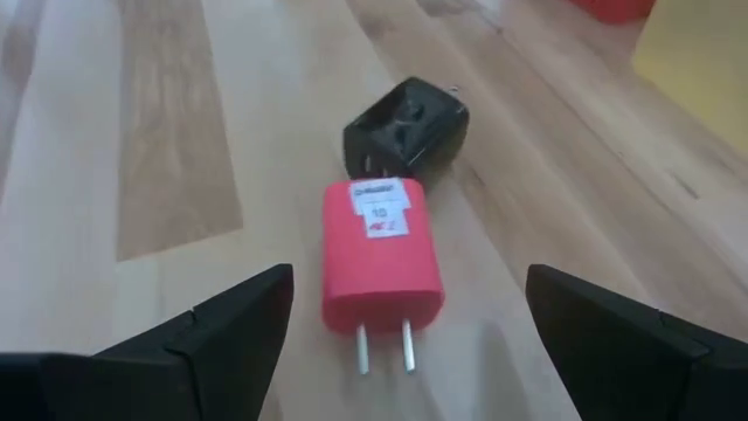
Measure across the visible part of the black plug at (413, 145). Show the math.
Actual size ≈ 3.5 cm
Endpoints: (367, 110), (442, 168)
Size in pixels = sqrt((442 - 367)^2 + (168 - 110)^2) = 95 px
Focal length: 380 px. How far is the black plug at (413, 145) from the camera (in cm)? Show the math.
Distance = focal length * actual size / size in pixels = 380 * 3.5 / 95 = 14.0 cm
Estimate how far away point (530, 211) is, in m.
0.154
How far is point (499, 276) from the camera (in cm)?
13.7
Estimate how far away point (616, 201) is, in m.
0.157
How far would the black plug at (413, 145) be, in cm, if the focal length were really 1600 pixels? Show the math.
Distance = focal length * actual size / size in pixels = 1600 * 3.5 / 95 = 58.9 cm
